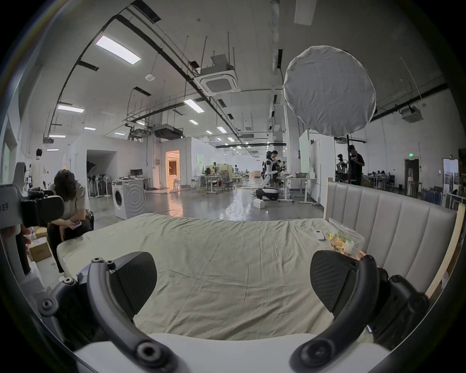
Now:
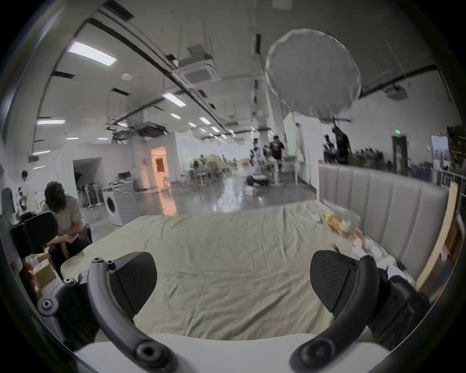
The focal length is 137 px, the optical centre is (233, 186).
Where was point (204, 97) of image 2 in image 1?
[223, 107]
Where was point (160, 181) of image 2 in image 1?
[170, 182]
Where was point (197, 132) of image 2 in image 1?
[213, 140]
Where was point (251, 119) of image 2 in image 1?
[267, 133]
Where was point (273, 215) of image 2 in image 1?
[276, 229]
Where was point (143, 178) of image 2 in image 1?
[154, 178]
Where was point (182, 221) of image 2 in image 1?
[185, 223]
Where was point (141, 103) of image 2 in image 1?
[161, 105]
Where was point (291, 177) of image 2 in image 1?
[301, 194]
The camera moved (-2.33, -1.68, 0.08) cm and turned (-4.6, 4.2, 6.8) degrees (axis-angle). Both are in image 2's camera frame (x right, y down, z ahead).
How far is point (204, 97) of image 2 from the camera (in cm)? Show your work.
In image 1: (223, 107)
Lens distortion: too large to triangulate
Estimated depth ~ 681.6 cm
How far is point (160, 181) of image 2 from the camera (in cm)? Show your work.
In image 1: (170, 182)
Lens distortion: too large to triangulate
Estimated depth ~ 703.8 cm
